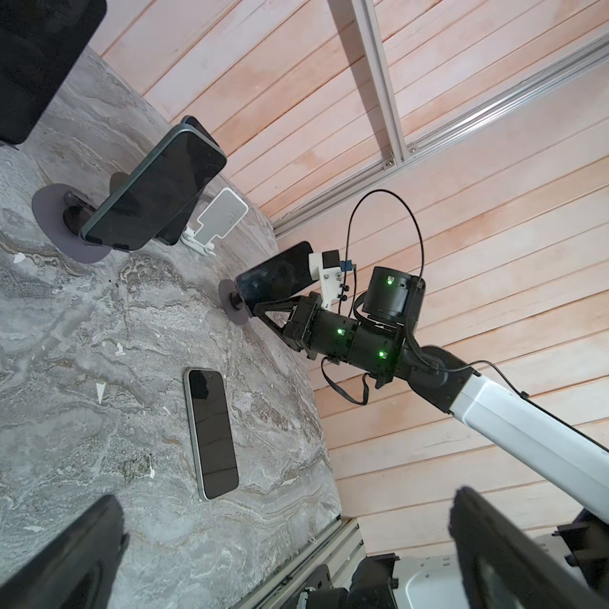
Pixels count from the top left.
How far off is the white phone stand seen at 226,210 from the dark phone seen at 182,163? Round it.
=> 9 inches
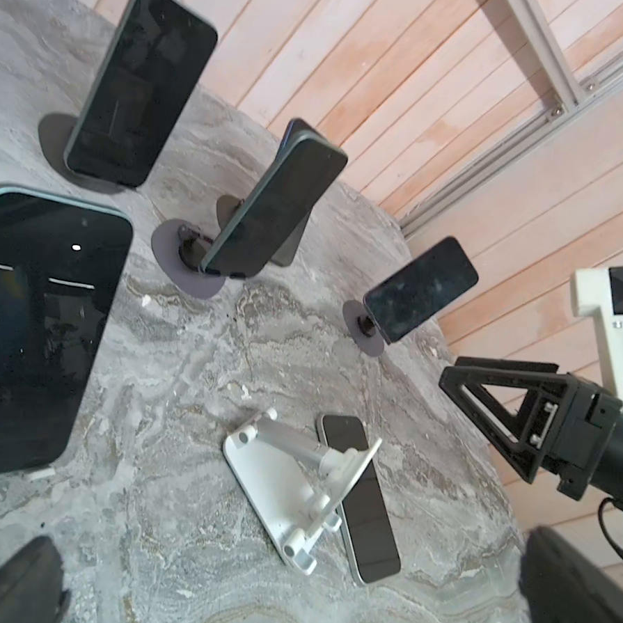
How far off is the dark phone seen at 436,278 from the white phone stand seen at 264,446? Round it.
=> 13 inches
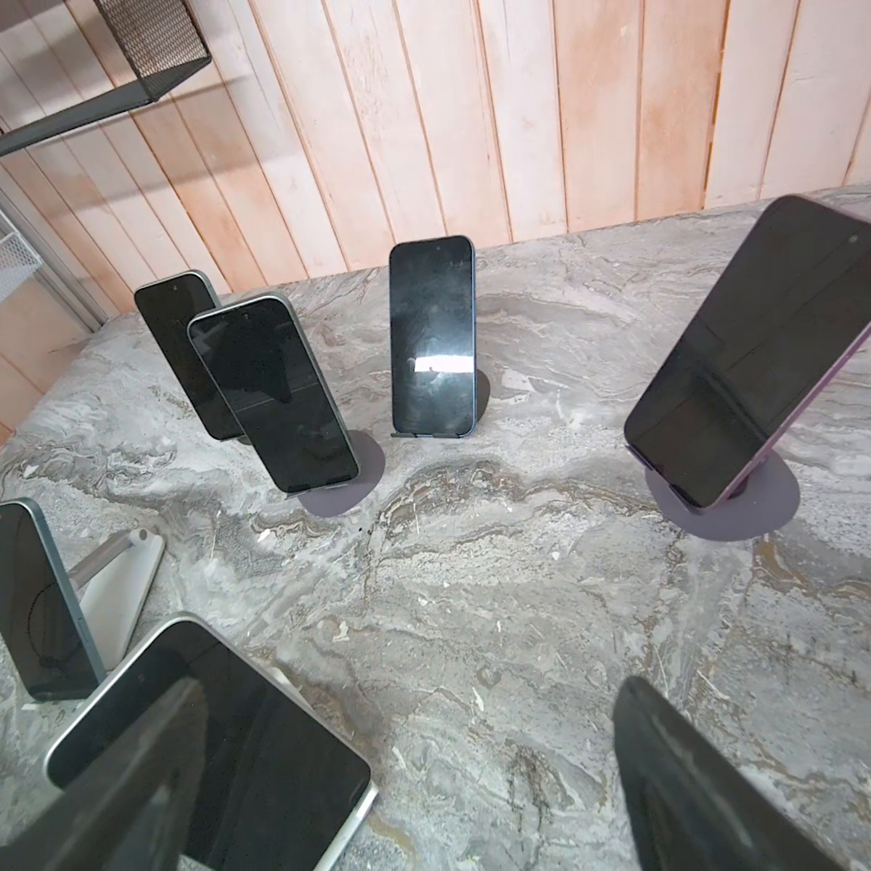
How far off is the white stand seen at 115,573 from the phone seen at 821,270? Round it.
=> 21 inches
